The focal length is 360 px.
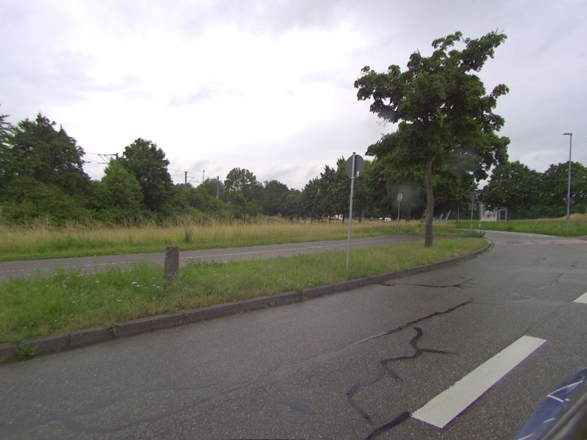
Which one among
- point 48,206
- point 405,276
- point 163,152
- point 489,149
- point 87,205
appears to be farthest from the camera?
point 163,152

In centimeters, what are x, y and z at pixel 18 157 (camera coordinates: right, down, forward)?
(-2574, -564, 3227)

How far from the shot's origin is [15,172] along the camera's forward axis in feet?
102

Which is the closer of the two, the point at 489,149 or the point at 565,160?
the point at 489,149

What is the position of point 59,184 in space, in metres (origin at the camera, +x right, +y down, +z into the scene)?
(-22.69, -3.28, 33.68)

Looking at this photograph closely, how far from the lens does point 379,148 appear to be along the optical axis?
1598 centimetres

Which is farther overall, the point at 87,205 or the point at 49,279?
the point at 87,205

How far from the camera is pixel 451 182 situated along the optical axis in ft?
128

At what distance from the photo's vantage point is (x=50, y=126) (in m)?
34.0

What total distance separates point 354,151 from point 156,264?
5.39 meters

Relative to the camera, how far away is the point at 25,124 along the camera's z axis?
1344 inches

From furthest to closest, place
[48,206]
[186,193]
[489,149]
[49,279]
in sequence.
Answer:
[186,193], [489,149], [48,206], [49,279]

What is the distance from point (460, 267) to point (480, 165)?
2340 cm

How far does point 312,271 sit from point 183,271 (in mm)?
2859

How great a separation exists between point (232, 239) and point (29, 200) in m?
23.7

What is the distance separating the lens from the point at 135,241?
12.7m

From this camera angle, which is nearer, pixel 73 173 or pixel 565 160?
pixel 73 173

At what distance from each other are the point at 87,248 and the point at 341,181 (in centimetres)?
6127

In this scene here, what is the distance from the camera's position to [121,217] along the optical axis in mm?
36585

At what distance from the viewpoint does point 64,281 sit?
5720 millimetres

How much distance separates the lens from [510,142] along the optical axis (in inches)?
1322

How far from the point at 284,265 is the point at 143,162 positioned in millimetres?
38671

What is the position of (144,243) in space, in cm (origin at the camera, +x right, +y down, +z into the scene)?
(-541, 83, 1288)
